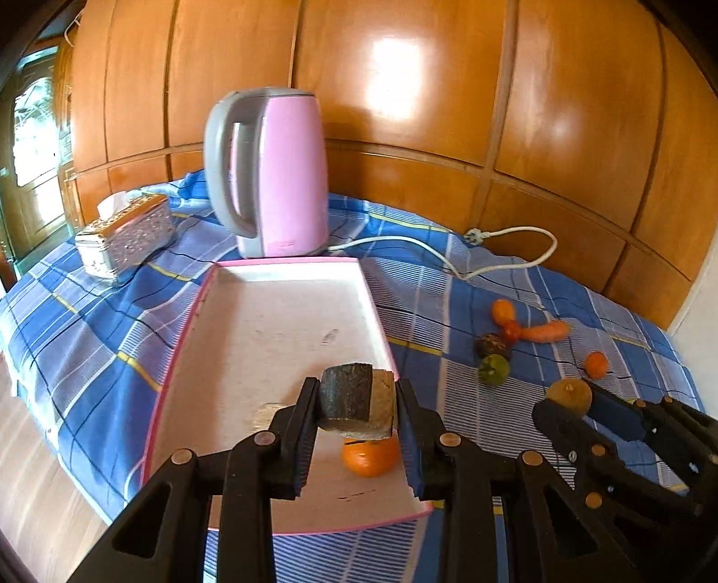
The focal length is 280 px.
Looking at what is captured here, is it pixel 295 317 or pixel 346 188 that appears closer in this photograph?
pixel 295 317

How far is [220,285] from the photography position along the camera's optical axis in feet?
1.050

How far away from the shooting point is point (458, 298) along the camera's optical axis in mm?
362

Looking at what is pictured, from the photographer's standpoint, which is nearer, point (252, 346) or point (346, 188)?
point (252, 346)

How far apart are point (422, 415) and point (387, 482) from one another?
11.6cm

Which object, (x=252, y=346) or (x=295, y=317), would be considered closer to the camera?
(x=252, y=346)

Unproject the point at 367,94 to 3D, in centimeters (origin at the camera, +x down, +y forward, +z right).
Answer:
(-35.9, 41.3, 1.6)

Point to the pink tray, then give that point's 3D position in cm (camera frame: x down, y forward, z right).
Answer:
(285,309), at (1.9, 30.2, -8.1)

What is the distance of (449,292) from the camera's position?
0.368 metres

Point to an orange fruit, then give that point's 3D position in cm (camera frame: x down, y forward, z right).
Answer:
(371, 455), at (10.1, 15.1, 0.8)

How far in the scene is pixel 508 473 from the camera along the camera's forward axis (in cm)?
6.0

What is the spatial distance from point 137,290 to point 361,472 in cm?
37.2

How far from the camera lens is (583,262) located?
461 mm

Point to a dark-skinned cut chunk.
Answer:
(358, 399)

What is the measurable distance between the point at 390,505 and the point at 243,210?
0.345m

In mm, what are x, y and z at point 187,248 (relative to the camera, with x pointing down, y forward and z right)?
(-80, 410, -292)

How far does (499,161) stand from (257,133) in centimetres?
40.3

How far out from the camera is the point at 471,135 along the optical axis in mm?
412

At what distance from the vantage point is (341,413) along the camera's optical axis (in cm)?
8.9

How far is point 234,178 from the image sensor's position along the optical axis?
303 millimetres
